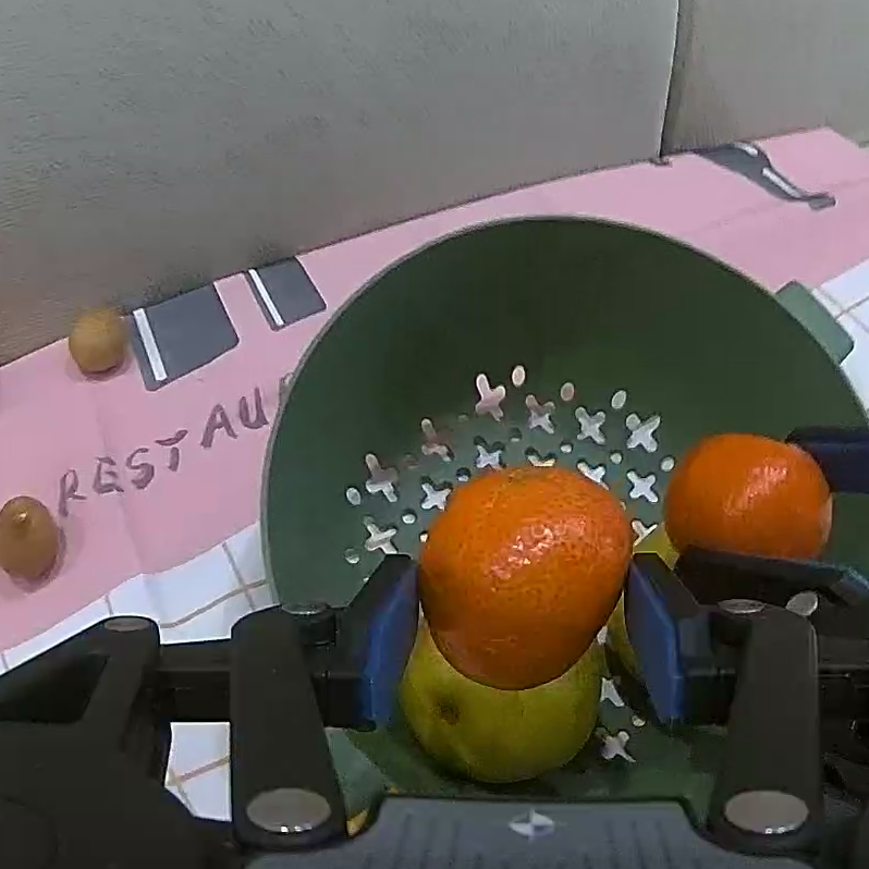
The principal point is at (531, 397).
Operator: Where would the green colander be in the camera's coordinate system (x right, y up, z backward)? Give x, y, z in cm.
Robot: (2.2, 1.0, -28.6)
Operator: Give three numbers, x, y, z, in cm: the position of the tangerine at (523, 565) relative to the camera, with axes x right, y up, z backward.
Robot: (0.0, -3.0, -12.4)
